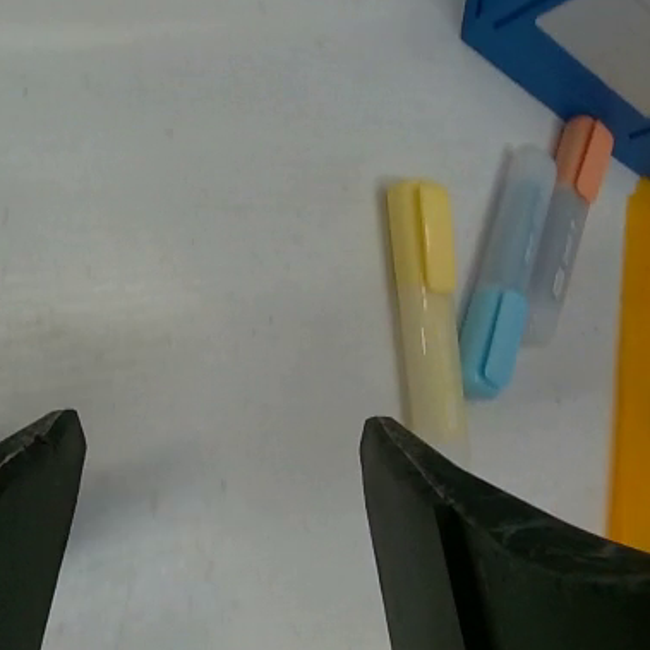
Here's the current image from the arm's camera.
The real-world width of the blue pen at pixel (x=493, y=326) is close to 2.1 cm.
